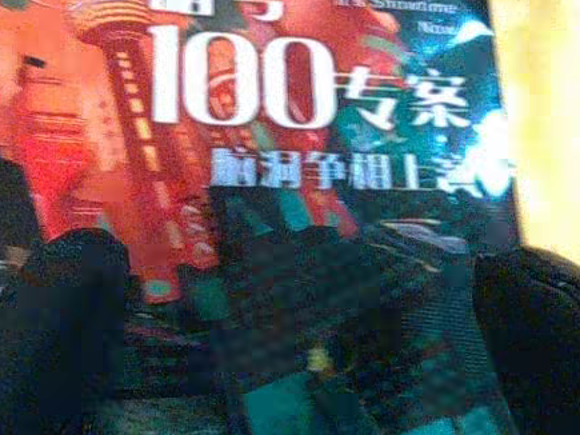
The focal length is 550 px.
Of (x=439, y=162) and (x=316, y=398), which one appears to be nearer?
(x=316, y=398)

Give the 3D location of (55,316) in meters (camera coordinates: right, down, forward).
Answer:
(-0.030, 0.013, 0.067)

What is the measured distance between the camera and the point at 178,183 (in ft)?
0.36

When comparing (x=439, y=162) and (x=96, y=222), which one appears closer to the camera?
(x=96, y=222)

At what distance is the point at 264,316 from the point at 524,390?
0.156ft

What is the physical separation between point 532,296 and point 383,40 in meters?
0.07

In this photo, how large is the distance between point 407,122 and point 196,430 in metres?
0.08

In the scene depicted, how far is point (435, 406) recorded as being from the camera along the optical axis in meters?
0.11

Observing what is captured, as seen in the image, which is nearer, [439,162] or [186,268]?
[186,268]

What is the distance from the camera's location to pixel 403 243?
117 mm

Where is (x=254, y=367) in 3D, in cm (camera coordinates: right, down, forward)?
(-0.7, 2.9, 10.5)

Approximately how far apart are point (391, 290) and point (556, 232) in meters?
0.05

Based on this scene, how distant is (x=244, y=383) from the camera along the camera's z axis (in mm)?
103

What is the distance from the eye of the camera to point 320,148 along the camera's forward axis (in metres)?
0.12

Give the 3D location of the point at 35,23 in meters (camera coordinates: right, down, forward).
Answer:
(-0.053, -0.040, 0.109)

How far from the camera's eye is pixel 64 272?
76 mm

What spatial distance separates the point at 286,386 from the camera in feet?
0.34

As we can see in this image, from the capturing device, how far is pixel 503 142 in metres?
0.14

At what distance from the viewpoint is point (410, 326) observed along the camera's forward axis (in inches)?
4.38

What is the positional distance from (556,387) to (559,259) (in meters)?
0.02
